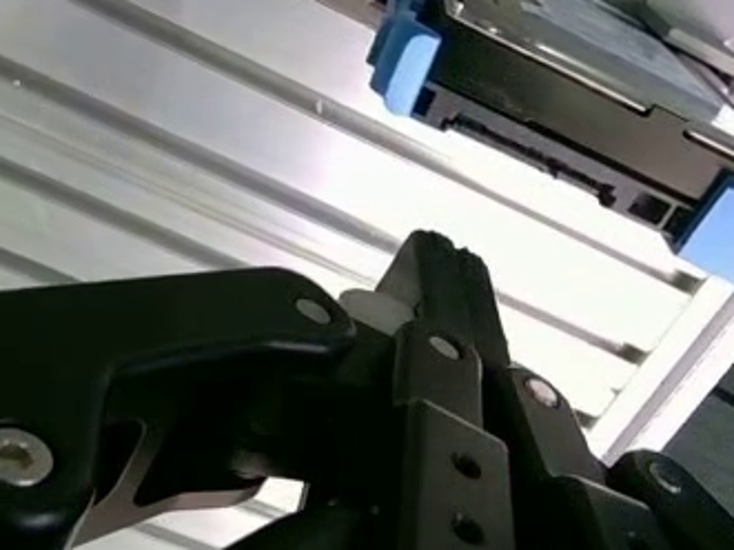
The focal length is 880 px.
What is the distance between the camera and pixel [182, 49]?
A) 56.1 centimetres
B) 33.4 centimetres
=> B) 33.4 centimetres
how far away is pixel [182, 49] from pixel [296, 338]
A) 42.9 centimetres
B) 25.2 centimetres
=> B) 25.2 centimetres
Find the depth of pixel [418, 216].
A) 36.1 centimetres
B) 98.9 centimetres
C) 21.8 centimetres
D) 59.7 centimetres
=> A) 36.1 centimetres
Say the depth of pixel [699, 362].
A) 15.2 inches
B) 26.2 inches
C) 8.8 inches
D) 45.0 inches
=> A) 15.2 inches
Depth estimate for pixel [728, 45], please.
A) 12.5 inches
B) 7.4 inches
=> A) 12.5 inches
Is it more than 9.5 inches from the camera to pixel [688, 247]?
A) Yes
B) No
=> B) No
